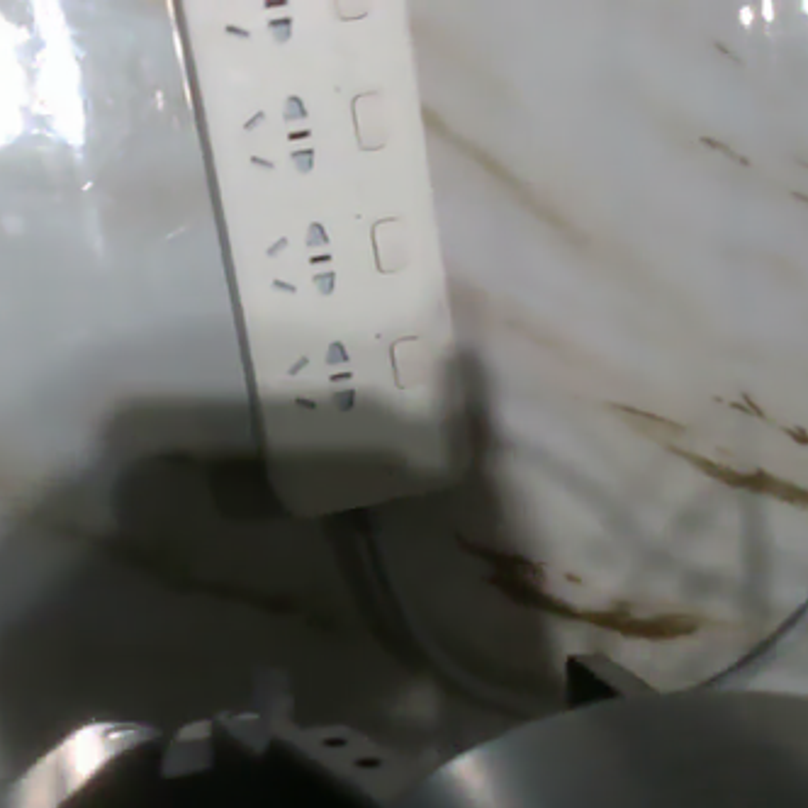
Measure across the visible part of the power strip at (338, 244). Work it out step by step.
Real span ~ 7.4 cm
Edge pixels: (230, 260), (437, 230)
Apparent span = sqrt((437 - 230)**2 + (260 - 230)**2) = 209 px
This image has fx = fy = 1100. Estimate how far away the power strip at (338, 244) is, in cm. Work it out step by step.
Distance from the camera = focal length * real span / apparent span = 1100 * 7.4 / 209 = 38.9 cm
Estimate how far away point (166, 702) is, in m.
0.433
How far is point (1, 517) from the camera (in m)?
0.412
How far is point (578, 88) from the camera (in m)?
0.412
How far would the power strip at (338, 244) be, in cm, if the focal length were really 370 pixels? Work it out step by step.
Distance from the camera = focal length * real span / apparent span = 370 * 7.4 / 209 = 13.1 cm
